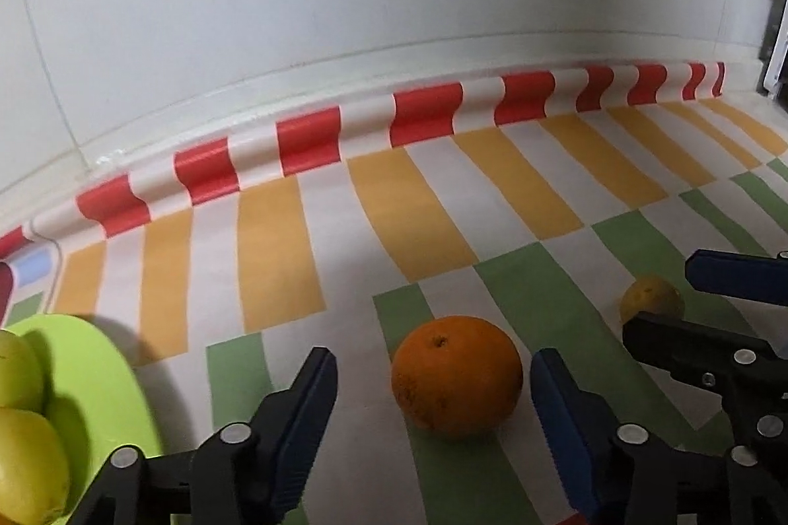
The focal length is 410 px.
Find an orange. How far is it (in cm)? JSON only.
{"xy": [456, 376], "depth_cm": 11.4}
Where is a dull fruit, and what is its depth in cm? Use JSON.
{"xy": [651, 299], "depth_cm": 14.2}
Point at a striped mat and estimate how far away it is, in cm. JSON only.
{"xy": [333, 226], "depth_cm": 20.6}
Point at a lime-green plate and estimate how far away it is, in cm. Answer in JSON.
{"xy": [108, 398], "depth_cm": 11.6}
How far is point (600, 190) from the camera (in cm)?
22.5
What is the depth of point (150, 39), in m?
0.16
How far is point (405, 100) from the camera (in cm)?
23.0
